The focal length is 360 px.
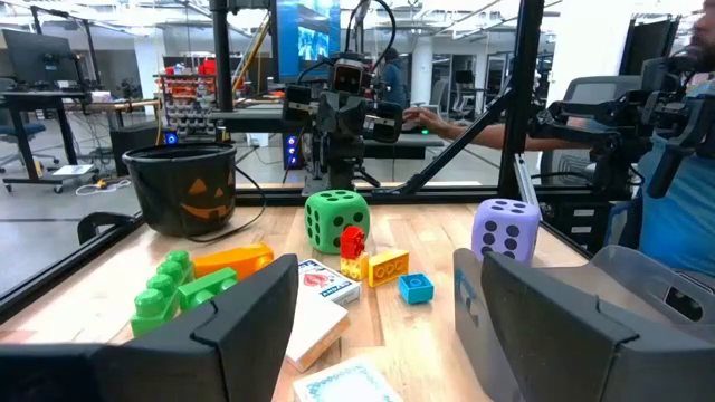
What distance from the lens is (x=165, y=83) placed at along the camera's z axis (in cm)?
478.8

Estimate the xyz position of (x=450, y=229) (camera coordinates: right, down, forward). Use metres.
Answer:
(0.162, 0.045, 0.651)

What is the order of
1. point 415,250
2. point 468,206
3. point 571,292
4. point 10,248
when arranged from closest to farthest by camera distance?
point 571,292 < point 415,250 < point 468,206 < point 10,248

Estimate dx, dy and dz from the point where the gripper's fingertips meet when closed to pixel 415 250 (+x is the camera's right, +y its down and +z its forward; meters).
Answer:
(0.075, 0.054, 0.461)

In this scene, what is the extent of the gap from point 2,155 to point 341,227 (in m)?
5.494

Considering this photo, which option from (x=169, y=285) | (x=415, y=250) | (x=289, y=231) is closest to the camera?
(x=169, y=285)

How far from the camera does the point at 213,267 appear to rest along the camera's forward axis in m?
0.460

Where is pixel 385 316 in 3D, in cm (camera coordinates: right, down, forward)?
(2.8, 12.7, 40.7)

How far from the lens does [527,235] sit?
483 millimetres

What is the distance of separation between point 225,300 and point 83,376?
0.038 m

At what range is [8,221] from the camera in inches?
110.86

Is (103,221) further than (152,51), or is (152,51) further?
(152,51)

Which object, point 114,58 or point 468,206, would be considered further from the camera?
point 114,58

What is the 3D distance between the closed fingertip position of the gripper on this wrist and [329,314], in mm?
268

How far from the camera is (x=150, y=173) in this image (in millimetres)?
552

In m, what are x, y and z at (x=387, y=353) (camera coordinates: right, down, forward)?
(0.026, 0.145, 0.350)

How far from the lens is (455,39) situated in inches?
184.99

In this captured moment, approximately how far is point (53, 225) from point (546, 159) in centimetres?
348.6

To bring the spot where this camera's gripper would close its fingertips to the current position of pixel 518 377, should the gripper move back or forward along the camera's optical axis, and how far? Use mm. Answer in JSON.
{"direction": "back", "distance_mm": 23}

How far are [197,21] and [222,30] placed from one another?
166.21 inches

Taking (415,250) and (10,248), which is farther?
(10,248)

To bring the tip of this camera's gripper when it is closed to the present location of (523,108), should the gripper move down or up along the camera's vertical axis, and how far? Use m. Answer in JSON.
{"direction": "up", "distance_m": 0.214}

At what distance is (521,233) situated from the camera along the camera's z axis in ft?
1.588

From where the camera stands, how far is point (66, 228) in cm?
270.3

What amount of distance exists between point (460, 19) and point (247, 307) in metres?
5.211

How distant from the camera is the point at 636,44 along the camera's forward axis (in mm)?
3419

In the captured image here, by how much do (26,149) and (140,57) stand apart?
76.78 inches
